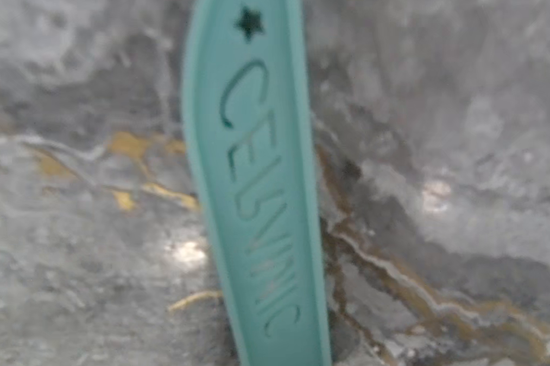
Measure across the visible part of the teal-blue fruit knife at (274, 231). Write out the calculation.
Real size ≈ 2.0 cm
Endpoints: (210, 237), (319, 228)
Apparent size = √((319 - 210)² + (237 - 228)²) = 109 px
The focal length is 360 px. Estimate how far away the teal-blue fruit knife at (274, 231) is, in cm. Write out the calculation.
Distance from the camera = focal length · real size / apparent size = 360 · 2.0 / 109 = 6.6 cm
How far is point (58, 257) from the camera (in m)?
0.07
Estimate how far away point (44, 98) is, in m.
0.06
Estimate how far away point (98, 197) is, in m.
0.07
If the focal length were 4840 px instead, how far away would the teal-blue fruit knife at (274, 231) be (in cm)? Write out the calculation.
Distance from the camera = focal length · real size / apparent size = 4840 · 2.0 / 109 = 88.8 cm
